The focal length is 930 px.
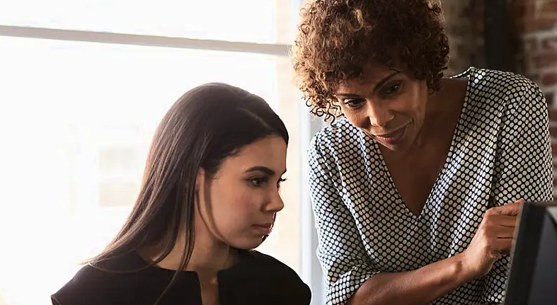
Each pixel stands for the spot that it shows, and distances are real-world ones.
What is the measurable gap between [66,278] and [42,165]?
0.41 meters

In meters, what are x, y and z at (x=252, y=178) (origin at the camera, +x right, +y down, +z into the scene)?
(-0.05, 0.05, 1.66)

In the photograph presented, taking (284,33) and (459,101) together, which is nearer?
(459,101)

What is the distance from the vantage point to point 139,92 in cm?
342

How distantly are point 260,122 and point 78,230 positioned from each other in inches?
69.0

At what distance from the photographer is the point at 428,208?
1.95 metres

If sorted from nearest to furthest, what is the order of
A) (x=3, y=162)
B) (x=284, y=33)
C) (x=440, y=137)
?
1. (x=440, y=137)
2. (x=3, y=162)
3. (x=284, y=33)

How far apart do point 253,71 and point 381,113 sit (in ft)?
6.39

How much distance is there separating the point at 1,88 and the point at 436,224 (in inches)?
71.2

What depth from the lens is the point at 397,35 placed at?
1781 millimetres

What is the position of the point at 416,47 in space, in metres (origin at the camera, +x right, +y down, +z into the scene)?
(0.26, -0.20, 1.80)

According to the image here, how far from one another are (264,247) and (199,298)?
6.53ft

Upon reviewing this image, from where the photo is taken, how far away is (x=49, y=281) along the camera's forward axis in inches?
128

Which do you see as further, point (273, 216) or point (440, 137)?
point (440, 137)

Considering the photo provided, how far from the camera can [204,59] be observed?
11.7 ft

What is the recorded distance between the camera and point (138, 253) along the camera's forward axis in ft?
5.53

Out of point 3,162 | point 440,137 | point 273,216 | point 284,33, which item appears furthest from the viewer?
point 284,33

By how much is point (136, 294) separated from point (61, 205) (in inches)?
67.2

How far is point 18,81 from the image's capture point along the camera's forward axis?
126 inches

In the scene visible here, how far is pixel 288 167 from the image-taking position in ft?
12.2

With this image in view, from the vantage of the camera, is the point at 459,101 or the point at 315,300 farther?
the point at 315,300

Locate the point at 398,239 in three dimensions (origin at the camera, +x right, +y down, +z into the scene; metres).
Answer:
(0.25, 0.18, 1.97)

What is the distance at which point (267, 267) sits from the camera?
189 cm
